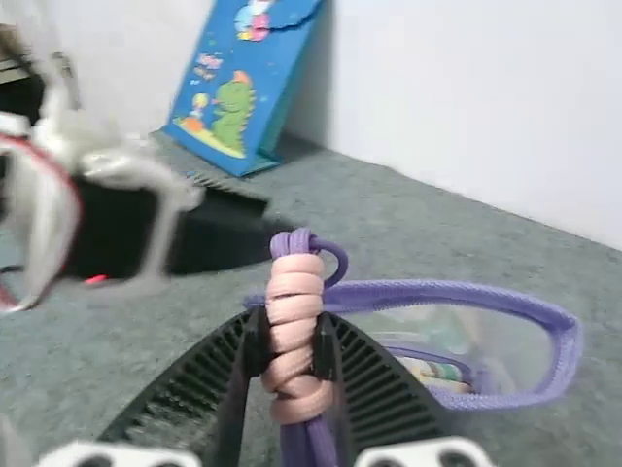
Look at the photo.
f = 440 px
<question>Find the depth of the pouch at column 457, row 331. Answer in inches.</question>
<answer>14.9</answer>
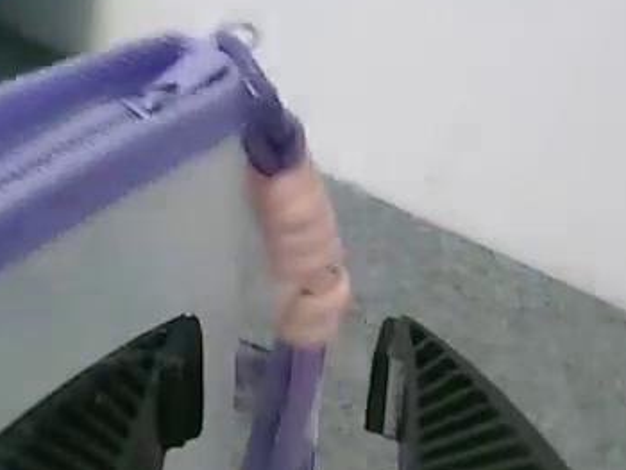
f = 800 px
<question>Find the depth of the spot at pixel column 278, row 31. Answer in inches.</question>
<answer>19.4</answer>
